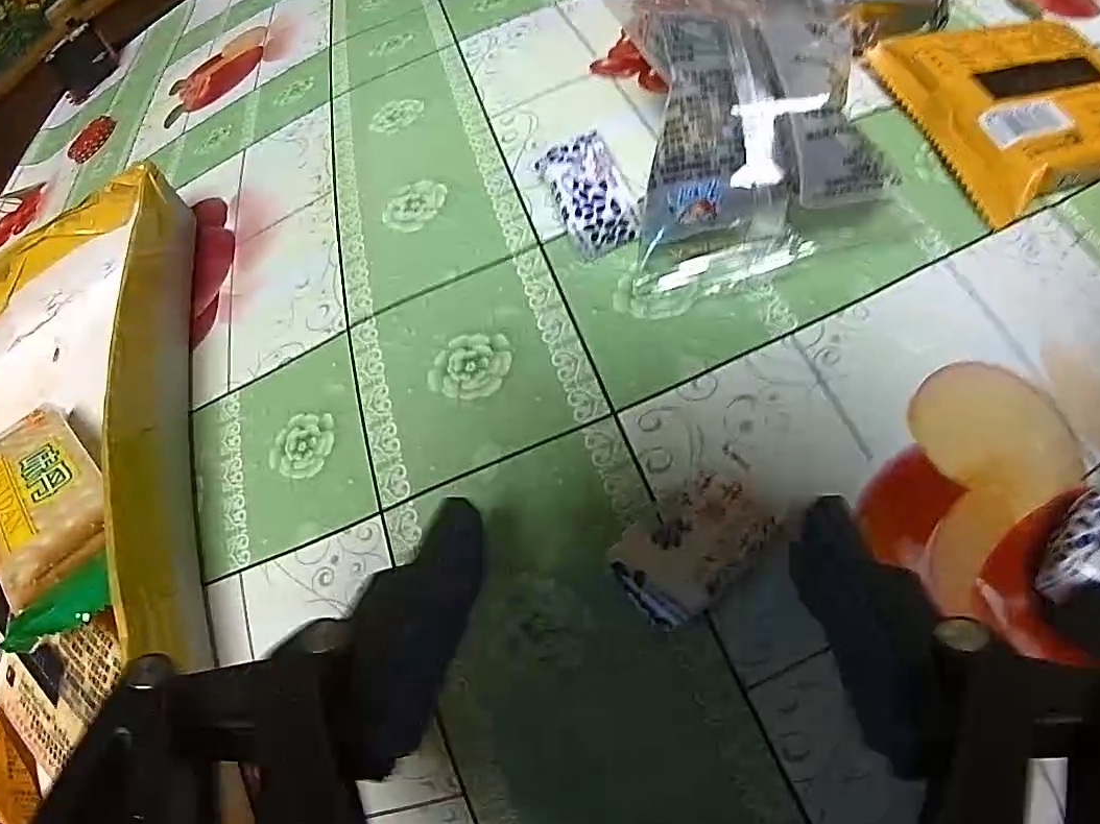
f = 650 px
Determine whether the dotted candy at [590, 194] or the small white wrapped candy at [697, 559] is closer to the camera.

The small white wrapped candy.

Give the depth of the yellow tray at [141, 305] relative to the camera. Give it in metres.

0.152 metres.

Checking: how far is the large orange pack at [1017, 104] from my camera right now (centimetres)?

16.2 centimetres.

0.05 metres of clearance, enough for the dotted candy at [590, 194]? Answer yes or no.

Yes.

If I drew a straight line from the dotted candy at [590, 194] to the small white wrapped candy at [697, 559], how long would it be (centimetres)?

9.5 centimetres.

